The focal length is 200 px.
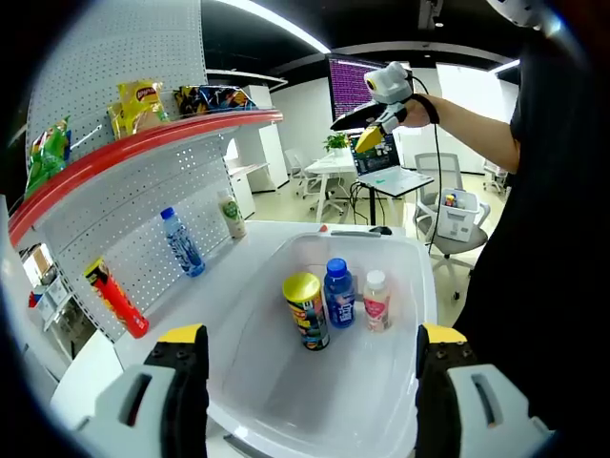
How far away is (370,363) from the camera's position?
1.218 feet

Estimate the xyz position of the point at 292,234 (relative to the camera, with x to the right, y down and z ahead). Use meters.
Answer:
(-0.061, 0.007, 0.629)

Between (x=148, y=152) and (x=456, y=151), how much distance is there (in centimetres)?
500.7

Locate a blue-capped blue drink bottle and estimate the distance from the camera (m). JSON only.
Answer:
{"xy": [338, 293], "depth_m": 0.397}

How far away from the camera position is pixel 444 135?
3342 millimetres

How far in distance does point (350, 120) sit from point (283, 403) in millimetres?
631

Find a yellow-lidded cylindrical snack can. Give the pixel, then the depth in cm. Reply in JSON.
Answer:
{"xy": [306, 310], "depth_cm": 34.3}

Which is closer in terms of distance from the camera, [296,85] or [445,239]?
[445,239]

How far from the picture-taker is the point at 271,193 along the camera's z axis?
14.454 feet

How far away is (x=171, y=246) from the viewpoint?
1.491 feet

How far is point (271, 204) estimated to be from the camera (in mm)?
3742

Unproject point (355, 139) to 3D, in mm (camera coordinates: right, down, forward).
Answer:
(220, -456, 907)

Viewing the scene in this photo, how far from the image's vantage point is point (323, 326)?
397 mm

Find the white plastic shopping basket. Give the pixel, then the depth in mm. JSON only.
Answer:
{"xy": [286, 401], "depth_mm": 316}

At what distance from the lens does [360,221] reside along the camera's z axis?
2.51 meters

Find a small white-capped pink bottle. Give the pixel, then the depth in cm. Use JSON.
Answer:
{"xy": [376, 300], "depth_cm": 37.8}

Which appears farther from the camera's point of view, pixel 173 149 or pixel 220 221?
pixel 220 221

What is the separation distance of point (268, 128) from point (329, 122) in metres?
1.42

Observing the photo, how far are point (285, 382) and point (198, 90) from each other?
798 mm

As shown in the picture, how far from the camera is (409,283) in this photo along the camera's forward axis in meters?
0.38

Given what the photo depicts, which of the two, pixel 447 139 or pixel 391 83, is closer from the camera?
pixel 391 83
